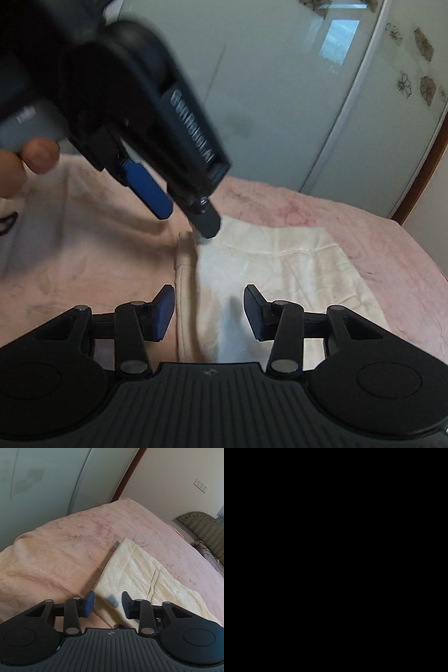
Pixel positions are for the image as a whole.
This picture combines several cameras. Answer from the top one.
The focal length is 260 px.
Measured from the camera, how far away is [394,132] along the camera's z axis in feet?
3.156

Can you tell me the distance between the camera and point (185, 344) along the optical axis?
136 mm

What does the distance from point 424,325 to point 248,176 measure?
0.668m

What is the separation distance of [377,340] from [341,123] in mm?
942

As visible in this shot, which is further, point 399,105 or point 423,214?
point 423,214

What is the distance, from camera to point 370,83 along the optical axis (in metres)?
0.769

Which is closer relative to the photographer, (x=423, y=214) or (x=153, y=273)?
(x=153, y=273)

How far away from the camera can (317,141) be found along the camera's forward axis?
844mm

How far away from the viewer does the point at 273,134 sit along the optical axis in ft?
2.532

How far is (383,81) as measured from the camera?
782 millimetres

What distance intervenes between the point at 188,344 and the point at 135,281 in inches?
2.98

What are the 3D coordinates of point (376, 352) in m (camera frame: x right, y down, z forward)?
(0.043, 0.035, 0.056)

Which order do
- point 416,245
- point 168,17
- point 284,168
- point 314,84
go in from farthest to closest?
point 284,168 > point 314,84 > point 416,245 > point 168,17

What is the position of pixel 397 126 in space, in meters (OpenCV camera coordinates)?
(0.823, -0.470, 0.949)

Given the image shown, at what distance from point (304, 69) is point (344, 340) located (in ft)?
2.686

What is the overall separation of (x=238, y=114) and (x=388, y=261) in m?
0.547

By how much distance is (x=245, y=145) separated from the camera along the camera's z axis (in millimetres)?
763

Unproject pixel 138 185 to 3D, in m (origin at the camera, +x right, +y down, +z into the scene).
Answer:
(-0.059, -0.028, 0.171)

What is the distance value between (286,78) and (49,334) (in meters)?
0.808

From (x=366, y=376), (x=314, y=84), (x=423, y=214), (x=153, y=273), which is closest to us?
(x=366, y=376)

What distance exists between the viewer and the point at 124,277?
0.188 metres

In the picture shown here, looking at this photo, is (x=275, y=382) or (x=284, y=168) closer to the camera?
(x=275, y=382)

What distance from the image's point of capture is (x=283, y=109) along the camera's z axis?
72.9 cm
